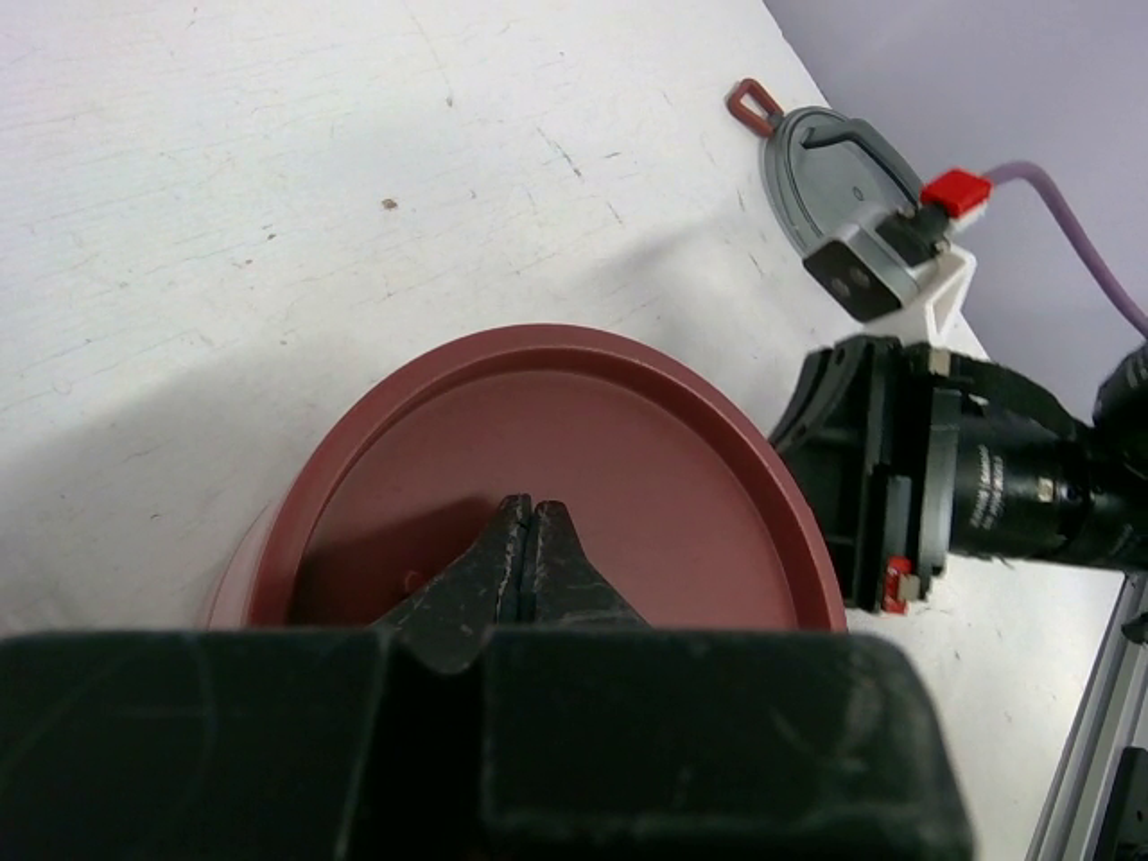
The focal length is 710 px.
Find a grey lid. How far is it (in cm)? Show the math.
Pixel: (815, 187)
Edges: (769, 196), (884, 141)
Span in pixels = √((884 − 769)² + (196 − 141)²) = 127 px
Actual span ≈ 8.3 cm
Depth = focal length × actual span / span in pixels = 710 × 8.3 / 127 = 46.4 cm
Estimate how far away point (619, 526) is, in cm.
16.4
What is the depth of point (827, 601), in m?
0.17
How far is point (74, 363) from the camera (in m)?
0.23
